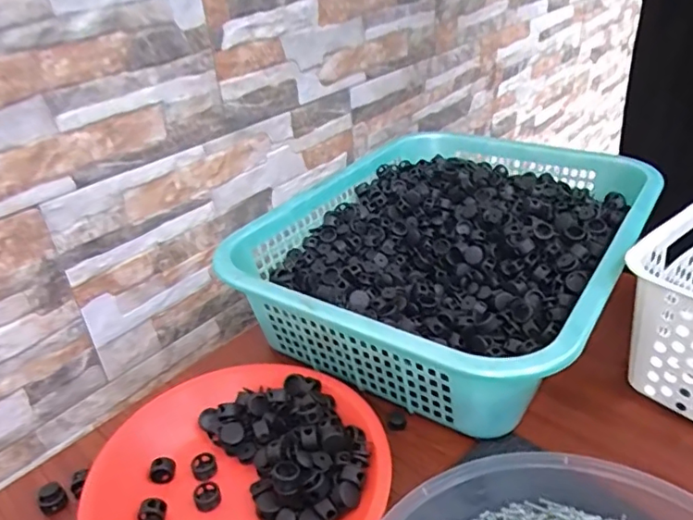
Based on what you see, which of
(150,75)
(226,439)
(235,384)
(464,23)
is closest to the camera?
(226,439)

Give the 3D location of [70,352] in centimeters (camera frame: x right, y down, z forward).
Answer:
(-25.7, 8.6, 51.7)

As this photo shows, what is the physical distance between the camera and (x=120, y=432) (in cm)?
39.7

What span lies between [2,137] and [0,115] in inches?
0.73

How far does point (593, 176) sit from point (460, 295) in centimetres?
24.6

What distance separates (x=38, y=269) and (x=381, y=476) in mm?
333

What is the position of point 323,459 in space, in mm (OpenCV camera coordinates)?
(-15, 133, 370)

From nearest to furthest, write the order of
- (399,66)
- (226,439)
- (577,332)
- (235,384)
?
(577,332) → (226,439) → (235,384) → (399,66)

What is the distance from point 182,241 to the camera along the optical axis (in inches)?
22.81

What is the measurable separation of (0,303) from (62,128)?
15.3 cm

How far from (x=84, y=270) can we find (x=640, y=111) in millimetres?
597

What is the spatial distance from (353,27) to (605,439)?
530 millimetres

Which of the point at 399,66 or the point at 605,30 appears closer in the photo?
the point at 399,66

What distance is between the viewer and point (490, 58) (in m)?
0.96

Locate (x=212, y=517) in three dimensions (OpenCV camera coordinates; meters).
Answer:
(-0.087, 0.168, 0.362)

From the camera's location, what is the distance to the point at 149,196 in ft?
1.75

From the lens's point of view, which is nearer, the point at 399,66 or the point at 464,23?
the point at 399,66

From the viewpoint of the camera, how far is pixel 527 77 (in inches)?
42.98

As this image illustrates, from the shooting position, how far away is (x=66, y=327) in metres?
0.51

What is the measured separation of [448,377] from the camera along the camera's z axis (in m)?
0.37

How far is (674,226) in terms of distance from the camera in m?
0.43

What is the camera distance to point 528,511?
13.31 inches

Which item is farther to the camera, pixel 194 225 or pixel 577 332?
pixel 194 225
